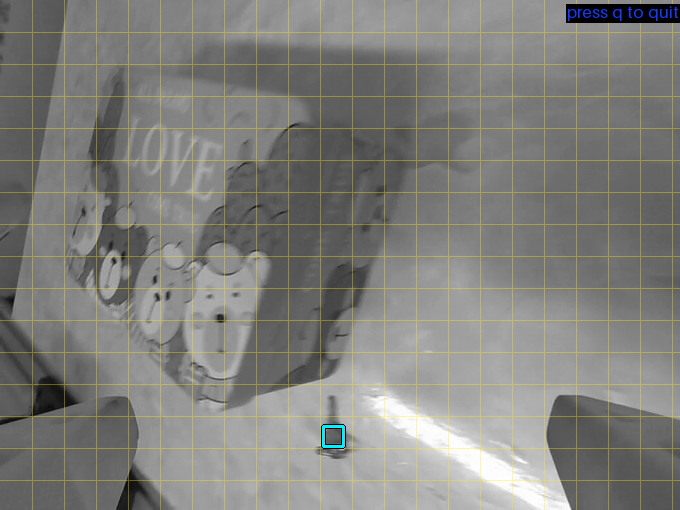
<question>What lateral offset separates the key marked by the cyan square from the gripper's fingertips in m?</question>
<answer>left 0.004</answer>
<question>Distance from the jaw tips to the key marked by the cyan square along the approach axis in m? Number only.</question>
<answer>0.087</answer>
